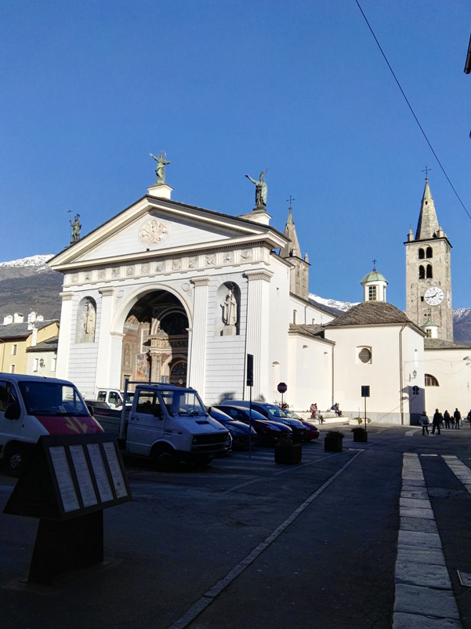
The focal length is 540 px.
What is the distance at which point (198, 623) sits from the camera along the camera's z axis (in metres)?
3.84

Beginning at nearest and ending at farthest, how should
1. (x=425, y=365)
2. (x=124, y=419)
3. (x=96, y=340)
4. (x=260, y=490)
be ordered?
1. (x=260, y=490)
2. (x=124, y=419)
3. (x=96, y=340)
4. (x=425, y=365)

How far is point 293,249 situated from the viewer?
218 feet

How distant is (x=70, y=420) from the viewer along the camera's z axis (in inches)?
431

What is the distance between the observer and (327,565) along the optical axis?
17.8 ft

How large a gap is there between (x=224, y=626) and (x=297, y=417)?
845 inches

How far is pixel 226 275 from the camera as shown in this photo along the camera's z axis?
33197mm

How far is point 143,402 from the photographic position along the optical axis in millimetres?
12839

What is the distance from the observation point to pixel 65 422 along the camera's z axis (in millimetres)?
10794

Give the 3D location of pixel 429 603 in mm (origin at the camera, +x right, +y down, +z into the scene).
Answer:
(1594, 2368, 4392)

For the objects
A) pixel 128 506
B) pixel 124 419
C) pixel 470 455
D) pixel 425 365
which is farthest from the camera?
pixel 425 365

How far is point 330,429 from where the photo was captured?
1287 inches

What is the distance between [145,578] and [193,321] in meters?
29.2

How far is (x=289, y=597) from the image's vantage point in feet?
14.5

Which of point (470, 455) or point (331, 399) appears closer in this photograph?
point (470, 455)

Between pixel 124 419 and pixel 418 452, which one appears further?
pixel 418 452

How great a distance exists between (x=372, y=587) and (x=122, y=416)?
9130 millimetres

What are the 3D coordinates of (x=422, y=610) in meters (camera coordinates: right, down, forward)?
(1.47, 2.33, 4.22)

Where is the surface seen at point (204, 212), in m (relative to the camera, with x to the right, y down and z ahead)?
(-1.97, -6.37, 34.11)

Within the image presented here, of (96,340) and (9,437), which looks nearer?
(9,437)

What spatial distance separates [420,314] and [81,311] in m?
45.7

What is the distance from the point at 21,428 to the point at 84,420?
4.14 ft

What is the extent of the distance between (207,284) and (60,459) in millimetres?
29443
